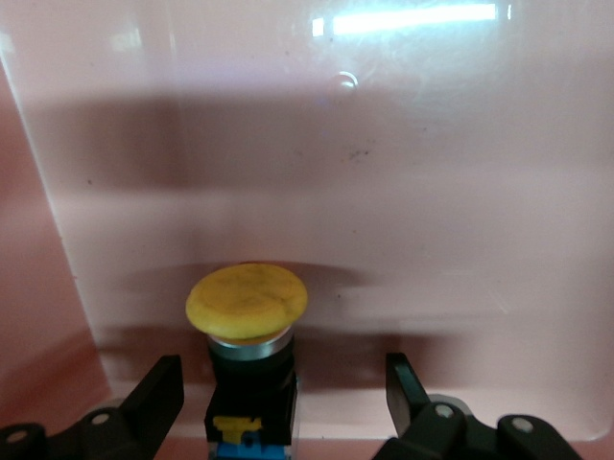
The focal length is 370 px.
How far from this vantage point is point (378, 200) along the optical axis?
12.6 centimetres

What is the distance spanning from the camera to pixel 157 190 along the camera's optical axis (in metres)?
0.131

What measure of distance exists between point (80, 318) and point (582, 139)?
194 millimetres

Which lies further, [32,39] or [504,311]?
[504,311]

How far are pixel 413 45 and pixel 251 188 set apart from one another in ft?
0.221

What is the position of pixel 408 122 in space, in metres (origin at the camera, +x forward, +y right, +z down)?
(0.116, 0.031, -0.034)

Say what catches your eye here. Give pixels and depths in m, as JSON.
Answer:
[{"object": "button", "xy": [247, 317], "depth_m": 0.111}, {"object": "tray wall", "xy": [385, 192], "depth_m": 0.125}]

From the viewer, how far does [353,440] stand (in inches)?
6.56

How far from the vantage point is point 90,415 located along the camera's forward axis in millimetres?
108

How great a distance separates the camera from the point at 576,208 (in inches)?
4.82

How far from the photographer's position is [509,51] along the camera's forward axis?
107 millimetres

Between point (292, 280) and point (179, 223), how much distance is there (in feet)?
0.151

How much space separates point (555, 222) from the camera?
0.125 meters

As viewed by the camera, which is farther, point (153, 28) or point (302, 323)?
point (302, 323)

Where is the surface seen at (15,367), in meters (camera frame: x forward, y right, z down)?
(0.124, -0.099, 0.046)

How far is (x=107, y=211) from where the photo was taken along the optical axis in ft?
0.443

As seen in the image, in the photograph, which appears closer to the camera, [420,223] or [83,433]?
[83,433]

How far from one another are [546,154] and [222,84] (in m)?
0.105
